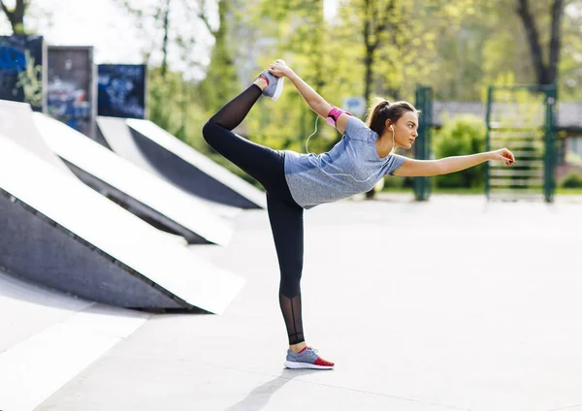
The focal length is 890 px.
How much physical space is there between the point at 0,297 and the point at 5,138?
8.01 ft

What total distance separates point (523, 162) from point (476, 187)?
7574 millimetres

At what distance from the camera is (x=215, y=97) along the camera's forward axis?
131ft

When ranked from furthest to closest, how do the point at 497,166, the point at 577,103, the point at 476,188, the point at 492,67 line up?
the point at 492,67 > the point at 577,103 > the point at 476,188 > the point at 497,166

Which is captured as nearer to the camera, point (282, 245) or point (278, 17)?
point (282, 245)

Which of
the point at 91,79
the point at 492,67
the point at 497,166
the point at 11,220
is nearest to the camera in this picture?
the point at 11,220

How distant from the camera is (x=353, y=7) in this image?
27.5m

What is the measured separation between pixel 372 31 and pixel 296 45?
116 inches

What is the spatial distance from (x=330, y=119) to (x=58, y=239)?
8.20 ft

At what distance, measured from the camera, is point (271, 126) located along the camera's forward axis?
30875 millimetres

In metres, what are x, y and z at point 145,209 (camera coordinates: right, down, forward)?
(-1.84, 0.06, 11.18)

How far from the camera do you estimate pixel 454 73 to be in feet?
218

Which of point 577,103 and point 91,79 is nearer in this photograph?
point 91,79

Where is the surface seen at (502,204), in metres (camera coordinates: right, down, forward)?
(5.56, -0.04, 23.25)

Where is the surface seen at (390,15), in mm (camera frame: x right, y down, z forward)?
(3042, -5803, 27141)

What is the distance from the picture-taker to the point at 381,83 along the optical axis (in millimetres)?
43375

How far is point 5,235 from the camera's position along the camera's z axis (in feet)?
21.4

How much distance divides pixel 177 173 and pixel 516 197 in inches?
405

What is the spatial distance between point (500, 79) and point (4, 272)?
27984 mm

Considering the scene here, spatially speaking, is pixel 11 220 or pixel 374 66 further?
pixel 374 66

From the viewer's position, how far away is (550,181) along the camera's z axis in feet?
78.3

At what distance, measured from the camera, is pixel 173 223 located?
11.7 m

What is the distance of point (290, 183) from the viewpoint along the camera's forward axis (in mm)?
4961
